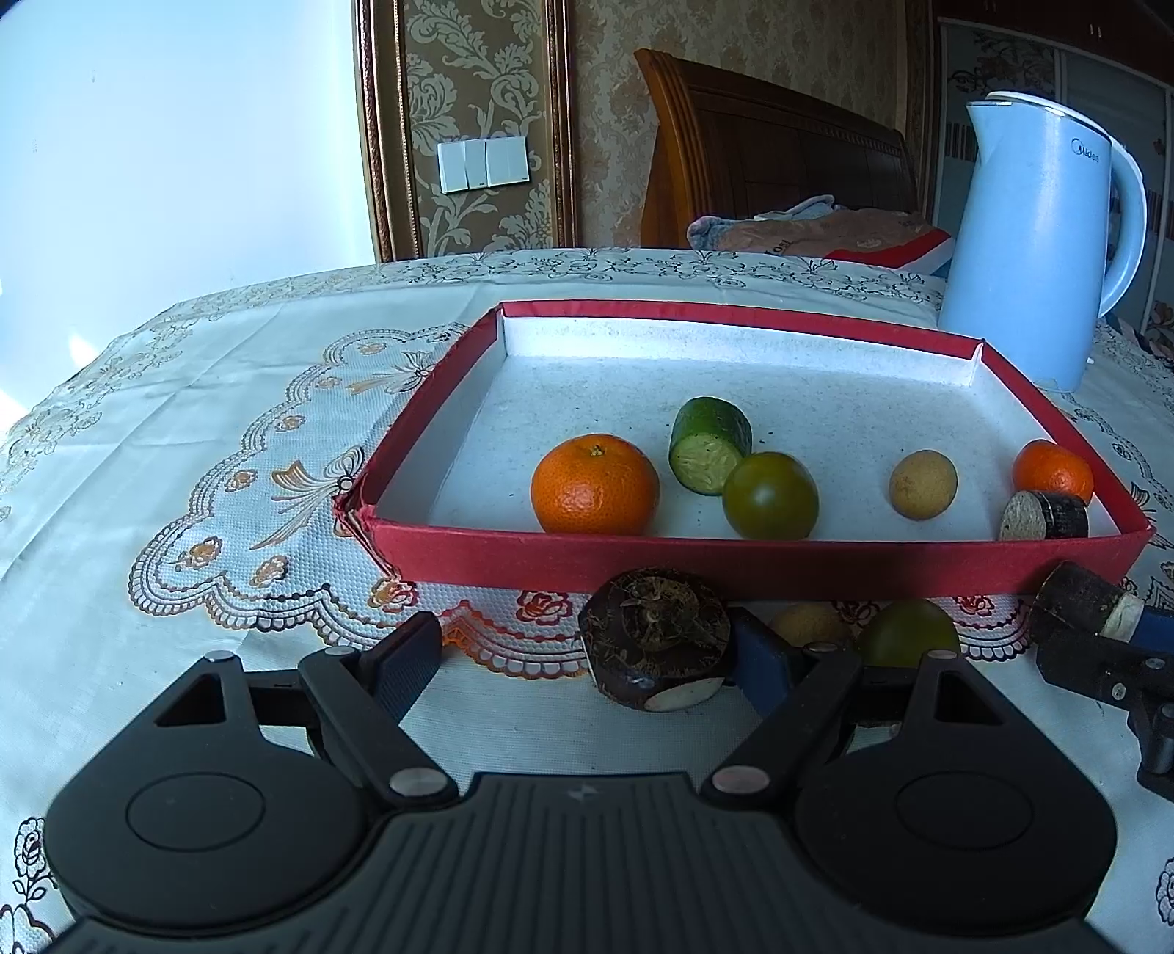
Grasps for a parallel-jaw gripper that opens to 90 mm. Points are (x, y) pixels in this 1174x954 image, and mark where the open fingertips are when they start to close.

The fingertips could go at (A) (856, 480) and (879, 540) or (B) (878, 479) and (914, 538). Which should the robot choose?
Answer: B

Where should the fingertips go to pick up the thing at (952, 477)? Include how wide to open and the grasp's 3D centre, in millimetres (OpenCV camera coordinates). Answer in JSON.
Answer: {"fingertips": [[868, 464], [963, 553]], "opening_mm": 62, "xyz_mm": [136, 7, 195]}

